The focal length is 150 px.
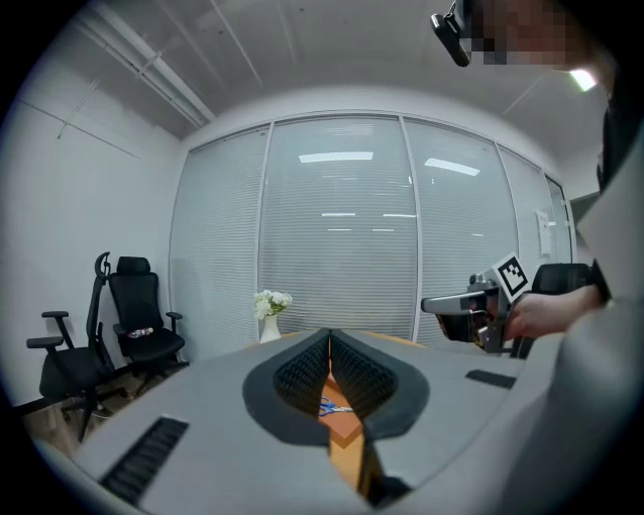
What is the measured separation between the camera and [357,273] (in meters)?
0.958

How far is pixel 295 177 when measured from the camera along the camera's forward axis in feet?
3.392

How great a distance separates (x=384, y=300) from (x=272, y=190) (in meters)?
1.107

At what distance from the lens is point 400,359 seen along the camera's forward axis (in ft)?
0.198

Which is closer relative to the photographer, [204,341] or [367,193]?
[367,193]

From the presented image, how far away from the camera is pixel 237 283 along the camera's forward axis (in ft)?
3.487

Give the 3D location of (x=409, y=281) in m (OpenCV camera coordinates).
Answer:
(0.571, 0.156, 0.912)

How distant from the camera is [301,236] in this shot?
1.012m

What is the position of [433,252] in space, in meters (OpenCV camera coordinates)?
(0.753, -0.030, 0.895)

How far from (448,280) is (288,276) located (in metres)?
1.120

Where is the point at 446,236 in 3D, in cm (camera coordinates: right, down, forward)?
(87.1, -14.4, 88.5)

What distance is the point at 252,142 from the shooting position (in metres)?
1.103

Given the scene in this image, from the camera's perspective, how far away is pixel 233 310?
1.064 metres

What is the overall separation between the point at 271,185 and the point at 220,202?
48.5 cm

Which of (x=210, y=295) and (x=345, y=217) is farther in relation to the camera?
(x=210, y=295)

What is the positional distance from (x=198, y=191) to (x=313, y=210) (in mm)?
1180

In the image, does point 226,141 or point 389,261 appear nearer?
point 389,261

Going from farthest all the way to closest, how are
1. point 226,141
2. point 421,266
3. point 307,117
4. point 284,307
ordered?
point 226,141 → point 307,117 → point 421,266 → point 284,307

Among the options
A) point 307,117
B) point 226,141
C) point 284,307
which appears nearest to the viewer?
point 284,307

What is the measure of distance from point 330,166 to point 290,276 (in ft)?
2.744

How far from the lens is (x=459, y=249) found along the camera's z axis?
87.0cm

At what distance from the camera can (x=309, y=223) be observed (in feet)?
3.309

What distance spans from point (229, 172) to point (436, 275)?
182.6cm
